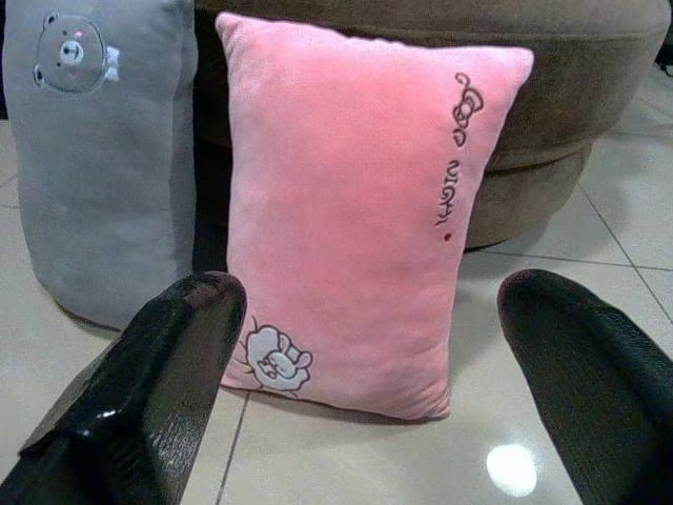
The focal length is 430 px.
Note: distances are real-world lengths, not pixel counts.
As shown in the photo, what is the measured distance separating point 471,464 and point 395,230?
0.900 feet

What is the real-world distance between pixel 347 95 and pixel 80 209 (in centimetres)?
32.3

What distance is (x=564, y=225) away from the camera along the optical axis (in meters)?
0.83

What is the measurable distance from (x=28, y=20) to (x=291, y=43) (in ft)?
0.94

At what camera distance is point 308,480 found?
1.449 ft

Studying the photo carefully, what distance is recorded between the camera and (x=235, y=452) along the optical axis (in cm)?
46.1

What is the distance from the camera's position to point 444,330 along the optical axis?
461mm

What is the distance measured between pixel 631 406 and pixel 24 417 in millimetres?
593

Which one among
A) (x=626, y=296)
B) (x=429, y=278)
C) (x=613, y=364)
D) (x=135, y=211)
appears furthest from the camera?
(x=626, y=296)

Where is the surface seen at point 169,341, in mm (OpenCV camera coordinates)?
(-26, 14, 67)

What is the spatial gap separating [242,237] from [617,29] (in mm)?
478

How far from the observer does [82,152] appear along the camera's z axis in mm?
442

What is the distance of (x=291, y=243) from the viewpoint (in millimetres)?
400

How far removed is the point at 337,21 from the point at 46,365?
0.52 meters

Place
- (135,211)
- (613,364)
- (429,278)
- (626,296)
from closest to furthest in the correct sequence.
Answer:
(613,364) < (429,278) < (135,211) < (626,296)

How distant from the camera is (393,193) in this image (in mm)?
373

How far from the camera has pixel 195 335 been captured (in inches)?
2.92

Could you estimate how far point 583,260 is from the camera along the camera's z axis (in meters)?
0.76

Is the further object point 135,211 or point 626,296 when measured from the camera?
point 626,296

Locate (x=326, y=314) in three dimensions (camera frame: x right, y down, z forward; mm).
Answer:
(-12, 59, 415)

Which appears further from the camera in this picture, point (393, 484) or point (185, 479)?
point (393, 484)

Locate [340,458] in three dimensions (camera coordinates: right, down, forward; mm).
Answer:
(1, 219, 460)

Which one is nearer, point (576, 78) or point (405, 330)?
point (405, 330)
